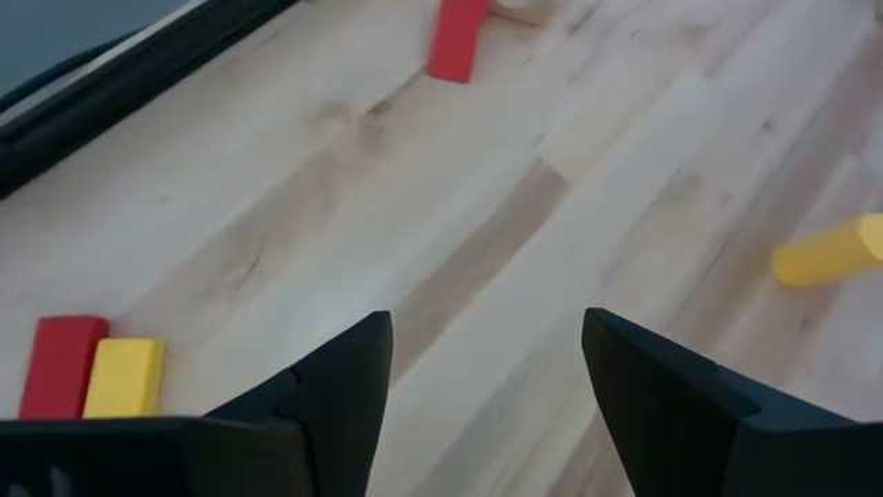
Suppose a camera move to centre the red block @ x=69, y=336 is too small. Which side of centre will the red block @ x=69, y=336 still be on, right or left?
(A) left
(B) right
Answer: (A)
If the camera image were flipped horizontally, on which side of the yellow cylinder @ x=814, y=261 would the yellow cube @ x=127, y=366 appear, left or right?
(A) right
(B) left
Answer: (A)
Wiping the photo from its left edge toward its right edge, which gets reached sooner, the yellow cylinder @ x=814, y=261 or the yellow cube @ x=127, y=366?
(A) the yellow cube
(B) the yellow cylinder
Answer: (A)
